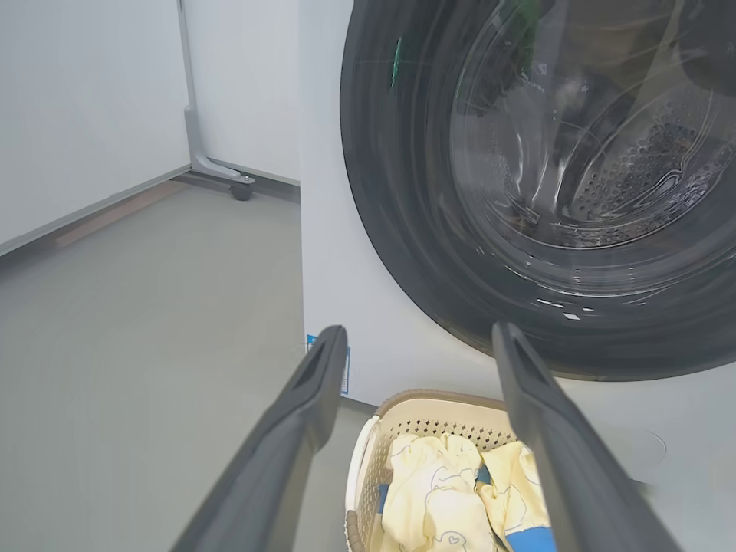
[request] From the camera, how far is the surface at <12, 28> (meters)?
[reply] ~0.646 m
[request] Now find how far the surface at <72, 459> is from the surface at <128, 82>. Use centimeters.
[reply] ~79.6 cm
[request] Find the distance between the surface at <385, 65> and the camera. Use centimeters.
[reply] ~26.5 cm
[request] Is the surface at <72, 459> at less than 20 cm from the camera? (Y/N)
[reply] N
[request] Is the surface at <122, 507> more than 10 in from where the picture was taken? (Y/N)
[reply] Y
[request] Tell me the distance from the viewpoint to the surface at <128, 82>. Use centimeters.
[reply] ~89.0 cm
